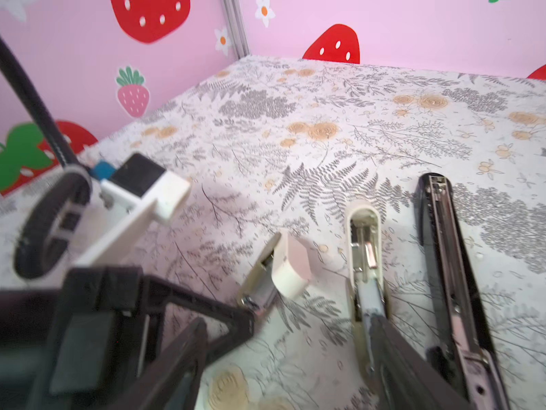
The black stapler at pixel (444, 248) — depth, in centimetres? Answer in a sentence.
Relative to the camera, the black stapler at pixel (444, 248) sits at a depth of 16.2 centimetres.

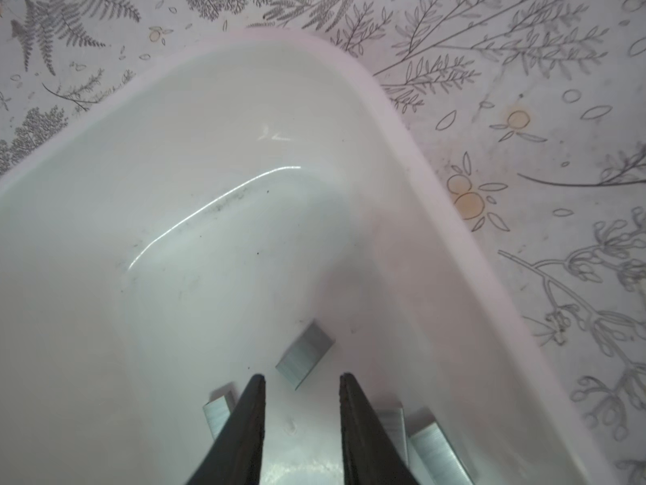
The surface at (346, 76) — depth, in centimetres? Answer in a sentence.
Relative to the camera, the surface at (346, 76) sits at a depth of 6.9 centimetres.

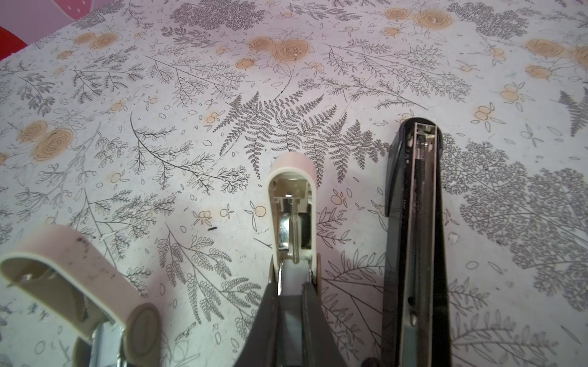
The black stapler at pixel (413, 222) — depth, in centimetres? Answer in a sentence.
Relative to the camera, the black stapler at pixel (413, 222) sits at a depth of 11.1 centimetres.

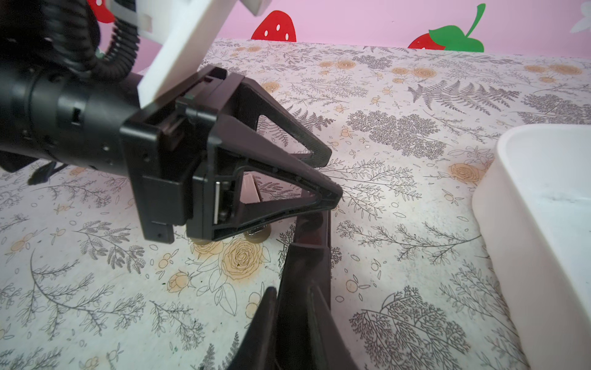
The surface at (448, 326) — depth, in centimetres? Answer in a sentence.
Relative to the camera, the surface at (448, 326) sits at a depth of 14.5 centimetres.

